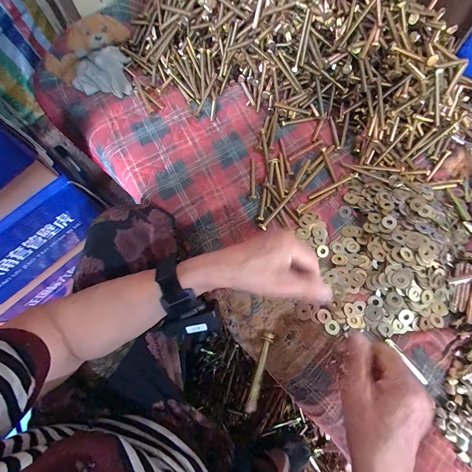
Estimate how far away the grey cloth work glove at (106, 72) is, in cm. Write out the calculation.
Edges: (72, 83), (131, 83)
Physical span ≈ 11.1 cm
Apparent span = 131 - 72 = 59 px
Focal length ≈ 250 px
Distance from the camera = focal length · physical span / apparent span = 250 · 11.1 / 59 = 47.0 cm
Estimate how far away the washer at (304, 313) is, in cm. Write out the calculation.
Edges: (304, 304), (304, 320)
Physical span ≈ 2.2 cm
Apparent span = 320 - 304 = 16 px
Distance from the camera = focal length · physical span / apparent span = 250 · 2.2 / 16 = 34.4 cm
